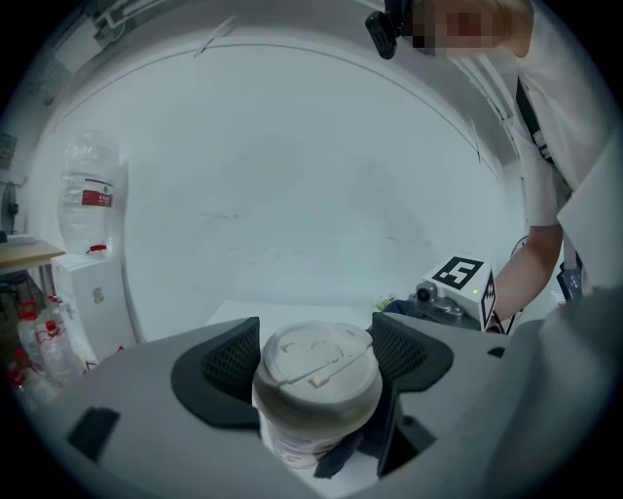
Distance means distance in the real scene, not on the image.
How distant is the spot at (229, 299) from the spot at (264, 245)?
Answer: Around 266 mm, point to point.
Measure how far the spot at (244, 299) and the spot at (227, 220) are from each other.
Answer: Around 318 mm, point to point.
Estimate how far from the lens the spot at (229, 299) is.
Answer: It's roughly 521 mm from the lens.
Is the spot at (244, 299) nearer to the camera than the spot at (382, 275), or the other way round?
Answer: Should be the spot at (244, 299).
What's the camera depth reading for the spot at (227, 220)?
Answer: It's roughly 509 mm from the lens.
